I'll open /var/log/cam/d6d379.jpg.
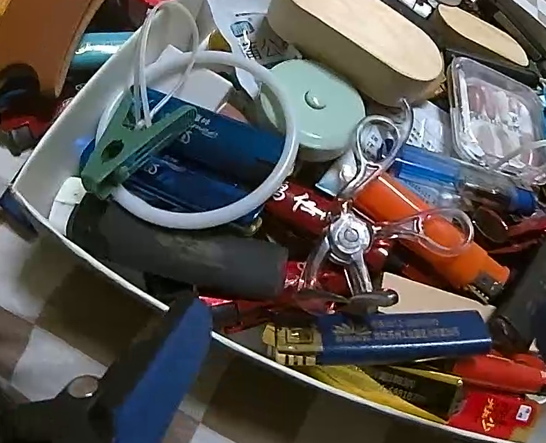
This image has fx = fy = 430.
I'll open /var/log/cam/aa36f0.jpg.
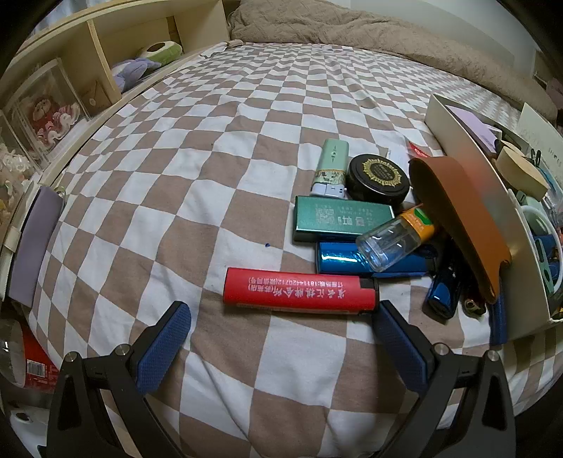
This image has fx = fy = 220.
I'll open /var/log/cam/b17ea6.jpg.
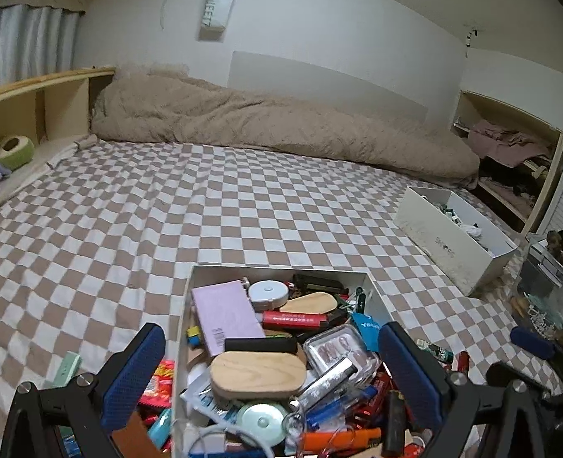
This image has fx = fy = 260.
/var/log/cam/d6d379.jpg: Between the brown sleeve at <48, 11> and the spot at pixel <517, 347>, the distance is 26 centimetres.
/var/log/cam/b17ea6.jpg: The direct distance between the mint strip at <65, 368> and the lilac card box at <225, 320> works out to 21 centimetres.
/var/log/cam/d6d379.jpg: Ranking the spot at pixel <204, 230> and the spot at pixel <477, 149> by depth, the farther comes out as the spot at pixel <477, 149>.
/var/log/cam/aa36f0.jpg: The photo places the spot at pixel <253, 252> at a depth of 12 centimetres.
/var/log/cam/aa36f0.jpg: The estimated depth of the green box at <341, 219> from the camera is 12 centimetres.
